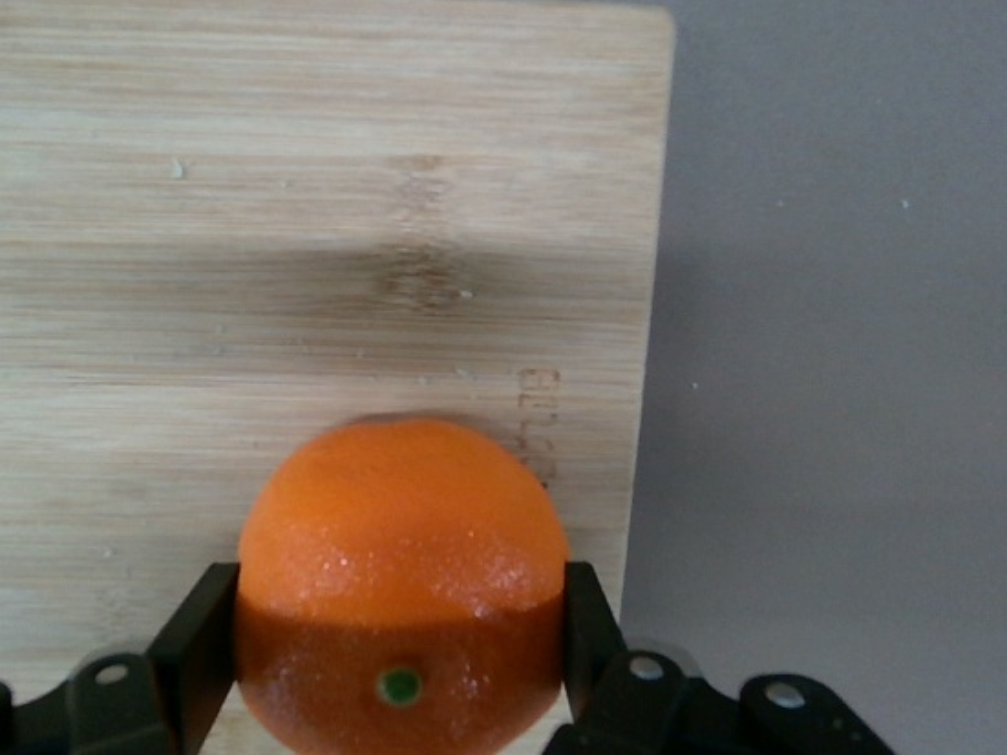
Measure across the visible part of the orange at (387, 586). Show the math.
True span ~ 6.3 cm
Edge pixels: (240, 586), (561, 586)
Span in the image = 561 - 240 = 321 px
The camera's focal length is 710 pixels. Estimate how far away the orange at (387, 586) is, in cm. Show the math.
Distance from the camera = focal length * true span / span in the image = 710 * 6.3 / 321 = 13.9 cm
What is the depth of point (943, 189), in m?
0.181
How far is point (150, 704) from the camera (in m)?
0.102
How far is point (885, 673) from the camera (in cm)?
21.3
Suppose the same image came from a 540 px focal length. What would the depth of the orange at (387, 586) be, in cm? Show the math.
Distance from the camera = focal length * true span / span in the image = 540 * 6.3 / 321 = 10.6 cm
